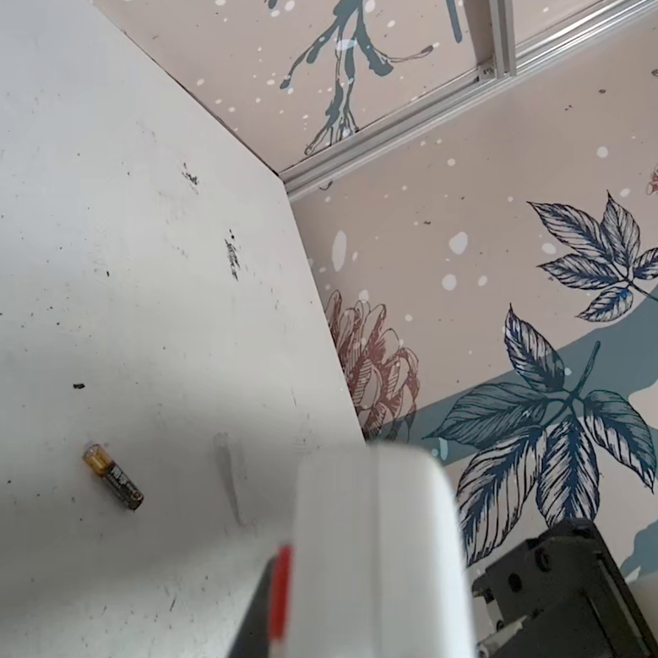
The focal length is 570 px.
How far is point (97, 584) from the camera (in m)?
0.293
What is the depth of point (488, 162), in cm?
92.7
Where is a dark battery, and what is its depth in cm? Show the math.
Position in the image: (95, 455)
Edges: (87, 447), (140, 506)
Apparent size = √((140 − 87)² + (506 − 447)²) = 79 px
True size ≈ 4.5 cm
Depth = focal length × true size ÷ apparent size = 570 × 4.5 ÷ 79 = 32.5 cm
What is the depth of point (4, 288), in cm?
31.4
